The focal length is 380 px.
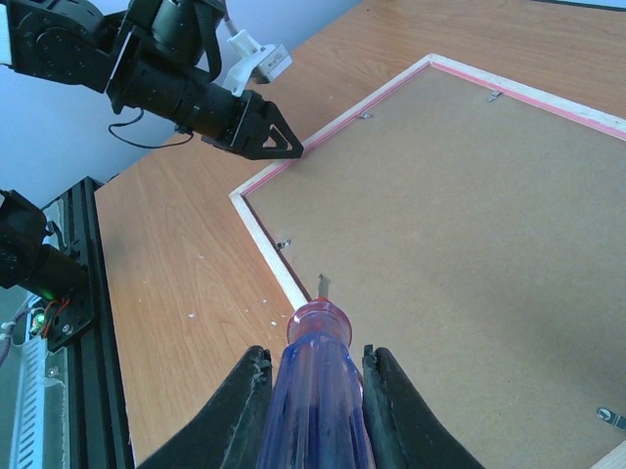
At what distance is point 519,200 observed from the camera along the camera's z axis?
0.337 m

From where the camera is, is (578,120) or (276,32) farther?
(276,32)

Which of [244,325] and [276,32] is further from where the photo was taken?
[276,32]

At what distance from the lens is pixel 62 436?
0.385 m

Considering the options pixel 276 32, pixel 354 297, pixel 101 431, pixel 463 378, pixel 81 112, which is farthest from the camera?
pixel 276 32

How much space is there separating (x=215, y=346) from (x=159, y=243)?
20.7 centimetres

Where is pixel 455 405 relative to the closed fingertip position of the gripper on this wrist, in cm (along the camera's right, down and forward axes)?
(9.7, 8.8, 16.7)

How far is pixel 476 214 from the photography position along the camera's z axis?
0.345 metres

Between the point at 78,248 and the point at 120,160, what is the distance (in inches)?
10.18

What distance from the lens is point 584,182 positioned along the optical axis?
12.80 inches

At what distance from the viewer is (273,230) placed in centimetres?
44.4

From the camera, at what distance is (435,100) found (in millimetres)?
471

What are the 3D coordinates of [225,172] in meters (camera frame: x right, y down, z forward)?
(-0.129, -0.089, 0.567)

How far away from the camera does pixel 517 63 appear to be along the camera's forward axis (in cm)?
45.6

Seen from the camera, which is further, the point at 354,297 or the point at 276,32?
the point at 276,32

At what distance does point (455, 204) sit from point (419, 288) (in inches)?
3.67

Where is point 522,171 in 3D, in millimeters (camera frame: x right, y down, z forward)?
(197, -57, 356)

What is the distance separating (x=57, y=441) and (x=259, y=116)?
39.3 cm

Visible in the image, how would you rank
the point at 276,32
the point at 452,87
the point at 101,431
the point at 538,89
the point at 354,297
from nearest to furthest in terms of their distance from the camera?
the point at 354,297 → the point at 101,431 → the point at 538,89 → the point at 452,87 → the point at 276,32

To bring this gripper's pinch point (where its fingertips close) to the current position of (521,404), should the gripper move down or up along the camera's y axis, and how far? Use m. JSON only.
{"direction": "down", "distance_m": 0.080}

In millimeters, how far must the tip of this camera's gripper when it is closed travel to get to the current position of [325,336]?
12

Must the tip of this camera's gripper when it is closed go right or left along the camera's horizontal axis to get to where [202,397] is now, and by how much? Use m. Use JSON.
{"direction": "left", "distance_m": 0.103}

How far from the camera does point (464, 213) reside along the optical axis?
0.351 m

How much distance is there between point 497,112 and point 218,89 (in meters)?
0.302

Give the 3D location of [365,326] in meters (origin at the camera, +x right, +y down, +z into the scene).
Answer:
(0.045, 0.080, 0.325)

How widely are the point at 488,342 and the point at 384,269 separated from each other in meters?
0.106

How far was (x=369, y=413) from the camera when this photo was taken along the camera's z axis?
0.225ft
